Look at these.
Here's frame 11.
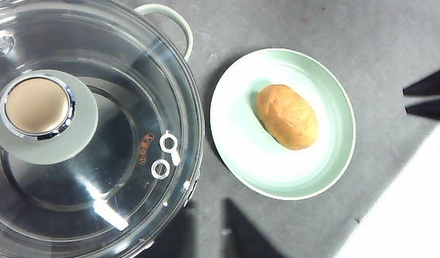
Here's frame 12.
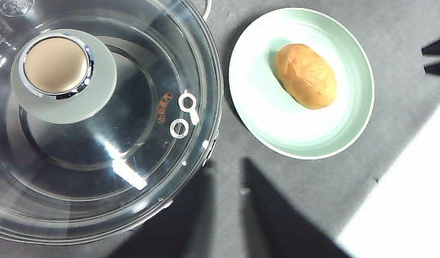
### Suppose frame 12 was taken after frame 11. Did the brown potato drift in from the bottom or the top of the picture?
the bottom

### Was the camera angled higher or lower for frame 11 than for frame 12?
higher

